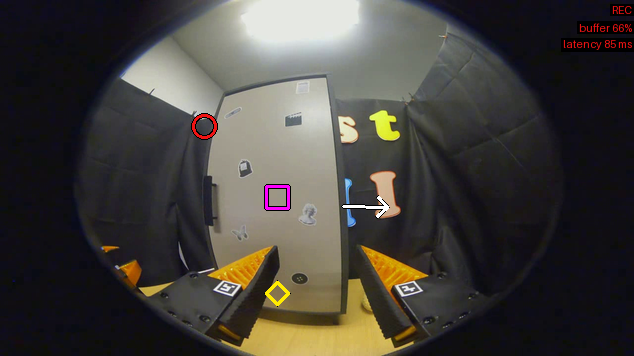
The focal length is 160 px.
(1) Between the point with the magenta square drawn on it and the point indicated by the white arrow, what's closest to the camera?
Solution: The point with the magenta square drawn on it, it seems.
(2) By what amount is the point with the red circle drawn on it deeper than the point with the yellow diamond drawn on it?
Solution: The point with the red circle drawn on it sits 71.2 cm further back.
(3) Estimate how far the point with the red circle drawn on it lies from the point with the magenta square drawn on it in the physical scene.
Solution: Approximately 124.5 cm.
